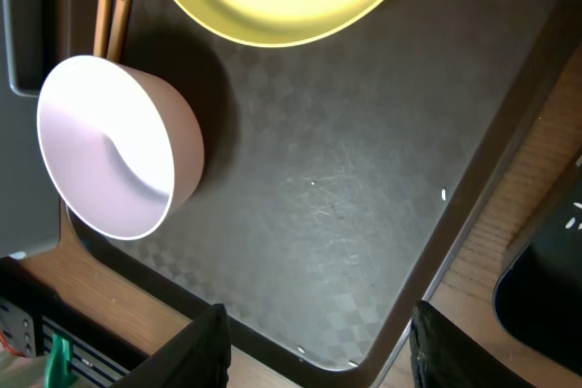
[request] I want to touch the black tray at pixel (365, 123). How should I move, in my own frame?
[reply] 2.9 centimeters to the right, 2.3 centimeters up, 14.0 centimeters forward.
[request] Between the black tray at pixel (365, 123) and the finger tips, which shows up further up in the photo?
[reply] The black tray at pixel (365, 123).
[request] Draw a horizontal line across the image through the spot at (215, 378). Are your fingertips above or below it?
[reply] Above.
